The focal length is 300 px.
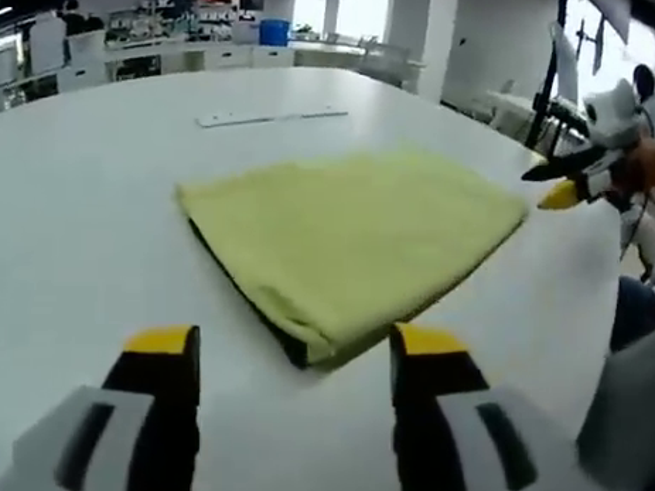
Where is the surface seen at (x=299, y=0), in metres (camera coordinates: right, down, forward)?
(-0.491, -5.650, 5.245)

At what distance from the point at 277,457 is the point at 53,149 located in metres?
0.51

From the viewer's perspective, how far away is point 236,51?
1.94m

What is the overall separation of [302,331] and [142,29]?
6.25m

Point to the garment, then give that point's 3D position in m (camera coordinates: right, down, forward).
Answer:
(350, 232), at (0.019, -0.011, 0.257)

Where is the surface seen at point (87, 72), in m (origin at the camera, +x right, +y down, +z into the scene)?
(-1.675, -1.165, 1.321)

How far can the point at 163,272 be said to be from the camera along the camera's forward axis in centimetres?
19.1

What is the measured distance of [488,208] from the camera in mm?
331

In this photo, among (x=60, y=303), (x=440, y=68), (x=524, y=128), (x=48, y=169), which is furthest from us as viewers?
(x=440, y=68)

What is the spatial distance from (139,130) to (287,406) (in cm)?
45.0

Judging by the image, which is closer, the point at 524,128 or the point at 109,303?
the point at 109,303

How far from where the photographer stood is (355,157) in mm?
381

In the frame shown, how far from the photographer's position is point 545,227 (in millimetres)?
326

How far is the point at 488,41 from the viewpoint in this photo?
351.9 cm

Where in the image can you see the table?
[10, 225]

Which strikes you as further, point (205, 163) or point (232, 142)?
point (232, 142)

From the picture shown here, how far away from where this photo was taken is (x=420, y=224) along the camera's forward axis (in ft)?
0.93

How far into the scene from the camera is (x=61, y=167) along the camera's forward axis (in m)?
0.27

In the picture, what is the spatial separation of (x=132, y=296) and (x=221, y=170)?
0.19m
